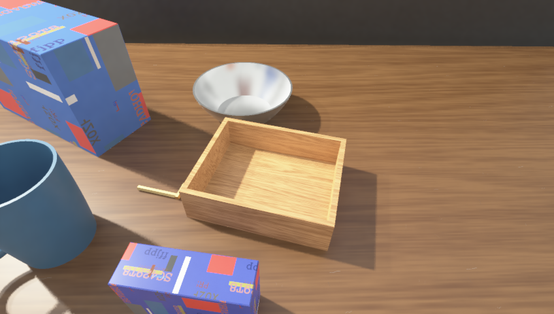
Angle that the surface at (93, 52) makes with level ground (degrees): 90
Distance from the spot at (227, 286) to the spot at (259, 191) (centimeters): 16.6
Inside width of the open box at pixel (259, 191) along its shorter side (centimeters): 12.7
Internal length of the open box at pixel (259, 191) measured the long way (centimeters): 16.0
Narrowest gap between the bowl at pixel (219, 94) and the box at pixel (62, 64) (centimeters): 7.7
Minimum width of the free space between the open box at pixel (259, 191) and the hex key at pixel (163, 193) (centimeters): 2.1
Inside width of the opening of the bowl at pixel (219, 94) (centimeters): 15.4
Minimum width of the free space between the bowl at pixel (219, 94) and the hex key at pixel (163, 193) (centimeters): 11.0
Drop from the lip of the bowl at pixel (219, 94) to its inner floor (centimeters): 4.9
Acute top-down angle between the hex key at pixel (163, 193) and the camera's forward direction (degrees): 78
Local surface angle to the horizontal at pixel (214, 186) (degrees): 0
